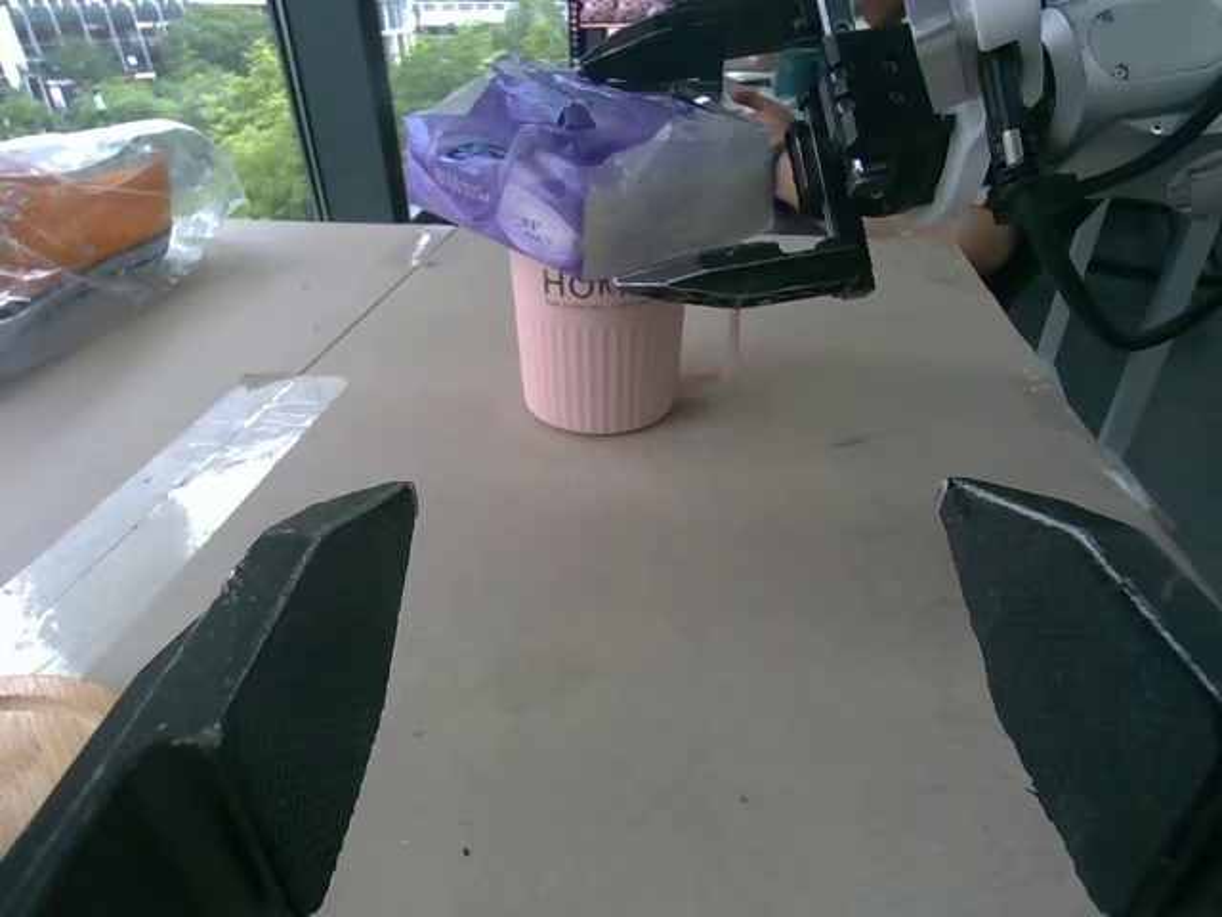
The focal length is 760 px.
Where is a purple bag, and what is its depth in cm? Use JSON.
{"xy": [573, 161], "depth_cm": 23.6}
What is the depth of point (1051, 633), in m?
0.077
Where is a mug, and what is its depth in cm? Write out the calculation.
Position in the image: (594, 346)
Opposite edges: (518, 343), (680, 343)
Apparent size = 680 − 518 = 162 px
Physical size ≈ 7.7 cm
Depth = focal length × physical size ÷ apparent size = 760 × 7.7 ÷ 162 = 36.1 cm
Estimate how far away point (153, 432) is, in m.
0.380
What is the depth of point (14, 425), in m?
0.389
